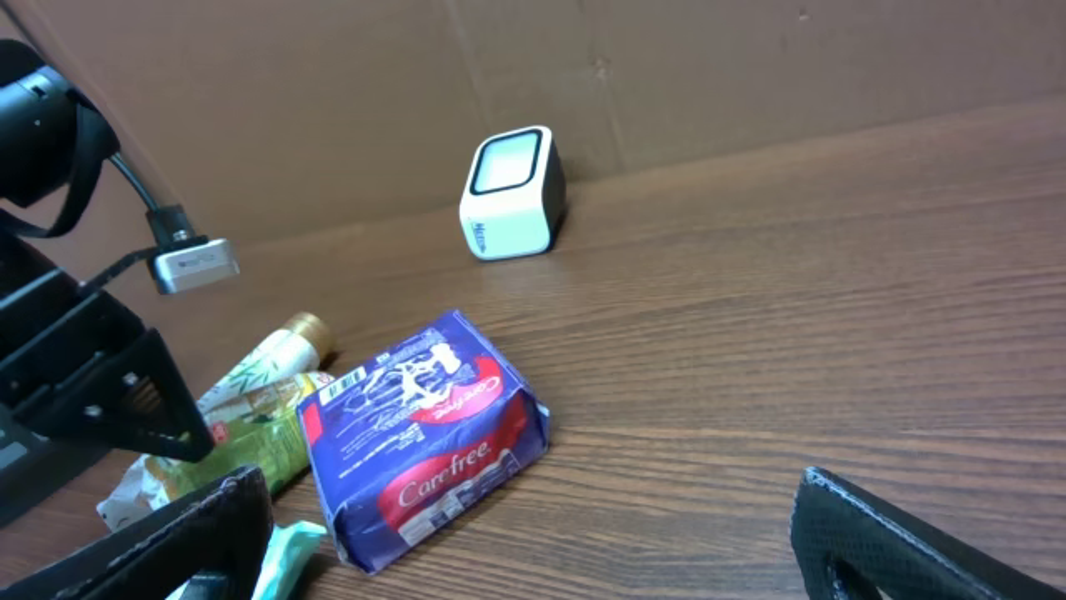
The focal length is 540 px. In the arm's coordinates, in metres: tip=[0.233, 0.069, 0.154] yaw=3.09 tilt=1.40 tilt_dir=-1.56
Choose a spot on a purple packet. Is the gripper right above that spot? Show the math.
Purple packet: at (427, 425)
Going straight down, the gripper lands: below the image
Offset right in the image ≈ -0.099 m
Offset up in the image ≈ 0.144 m
Image right, in the arm's axes = (cos(yaw), sin(yaw)) = (cos(3.09), sin(3.09)) = (-0.999, 0.052)
Image up, in the arm's axes = (-sin(yaw), cos(yaw)) = (-0.052, -0.999)
Move = offset right · image right + offset up · image up = -0.099 · (-0.999, 0.052) + 0.144 · (-0.052, -0.999) = (0.091, -0.149) m
Target = tip + move = (0.233, 0.069) + (0.091, -0.149) = (0.324, -0.080) m
Length of the move = √(0.091² + (-0.149)²) = 0.175 m
Lined up (within 0.02 m)? 0.175 ≥ 0.02, so no
